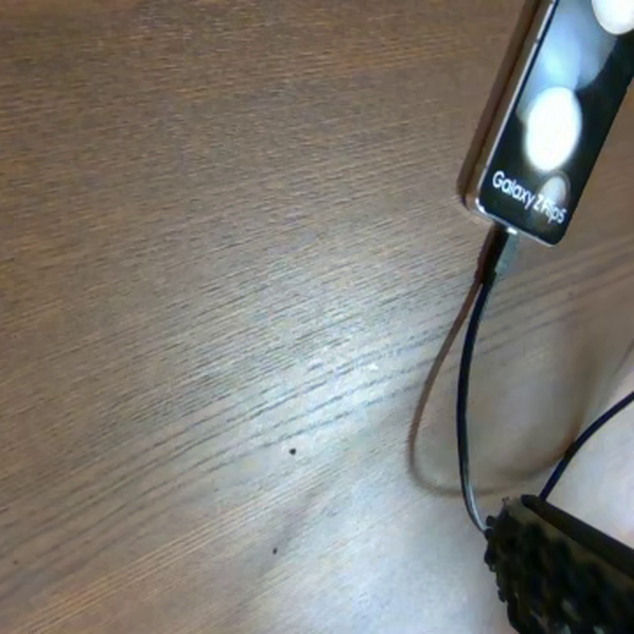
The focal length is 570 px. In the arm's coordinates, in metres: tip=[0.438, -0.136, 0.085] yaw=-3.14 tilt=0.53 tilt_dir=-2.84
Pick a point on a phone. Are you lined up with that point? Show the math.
Phone: pixel (589, 34)
Going straight down, the gripper lands at: (83, 343)
Error right in the image ≈ 0.214 m
Error up in the image ≈ 0.104 m
Image right, in the arm's axes = (cos(yaw), sin(yaw)) = (cos(-3.14), sin(-3.14)) = (-1.000, -0.002)
Image up, in the arm's axes = (-sin(yaw), cos(yaw)) = (0.002, -1.000)
Move = error right × image right + error up × image up = 0.214 × (-1.000, -0.002) + 0.104 × (0.002, -1.000) = (-0.214, -0.104) m
Target = tip + move = (0.438, -0.136) + (-0.214, -0.104) = (0.224, -0.240) m
Length of the move = √((-0.214)² + (-0.104)²) = 0.238 m
Lined up (within 0.02 m)? 0.238 ≥ 0.02, so no
